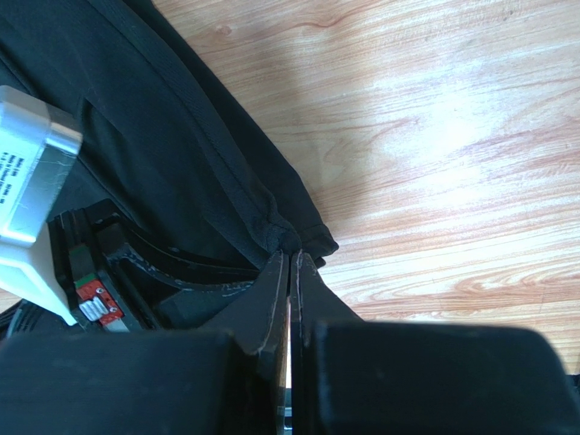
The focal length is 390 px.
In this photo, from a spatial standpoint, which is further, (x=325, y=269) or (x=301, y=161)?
(x=325, y=269)

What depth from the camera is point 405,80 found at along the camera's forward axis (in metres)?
0.21

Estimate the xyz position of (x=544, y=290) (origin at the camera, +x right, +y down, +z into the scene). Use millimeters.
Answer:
(158, 46, 241)

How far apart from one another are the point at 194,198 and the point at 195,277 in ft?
0.30

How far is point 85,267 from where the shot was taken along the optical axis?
14.1 centimetres

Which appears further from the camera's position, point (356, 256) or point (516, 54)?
point (356, 256)

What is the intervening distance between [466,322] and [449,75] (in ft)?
0.52

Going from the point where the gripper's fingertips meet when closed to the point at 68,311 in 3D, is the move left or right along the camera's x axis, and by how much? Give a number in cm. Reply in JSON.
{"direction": "left", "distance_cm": 7.7}

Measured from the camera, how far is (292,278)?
0.11 m

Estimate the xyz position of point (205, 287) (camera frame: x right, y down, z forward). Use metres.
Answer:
(-0.040, 0.033, 0.182)

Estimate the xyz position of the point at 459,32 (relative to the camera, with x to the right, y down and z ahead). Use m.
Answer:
(0.088, -0.097, 0.201)

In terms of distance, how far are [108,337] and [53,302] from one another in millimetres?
121

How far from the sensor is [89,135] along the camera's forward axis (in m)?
0.26

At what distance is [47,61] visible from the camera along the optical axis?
249 mm

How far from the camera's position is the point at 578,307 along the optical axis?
241mm

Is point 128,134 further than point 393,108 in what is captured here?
Yes

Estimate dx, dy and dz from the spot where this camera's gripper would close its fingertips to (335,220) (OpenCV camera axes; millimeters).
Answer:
(30, -14, 103)

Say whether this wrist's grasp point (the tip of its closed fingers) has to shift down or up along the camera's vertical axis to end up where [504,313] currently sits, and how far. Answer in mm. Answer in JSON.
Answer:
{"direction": "down", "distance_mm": 46}

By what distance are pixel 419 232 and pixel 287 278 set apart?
154 mm

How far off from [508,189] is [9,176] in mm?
237

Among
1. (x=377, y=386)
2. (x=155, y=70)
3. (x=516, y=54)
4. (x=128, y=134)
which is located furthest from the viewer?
(x=128, y=134)

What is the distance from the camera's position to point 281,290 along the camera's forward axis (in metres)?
0.10

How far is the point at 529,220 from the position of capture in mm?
228

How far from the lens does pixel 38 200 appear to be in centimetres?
12.4

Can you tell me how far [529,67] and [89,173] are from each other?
0.895 ft

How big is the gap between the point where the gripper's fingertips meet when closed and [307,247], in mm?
93

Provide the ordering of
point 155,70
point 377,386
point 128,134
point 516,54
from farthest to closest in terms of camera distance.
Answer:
point 128,134 → point 155,70 → point 516,54 → point 377,386
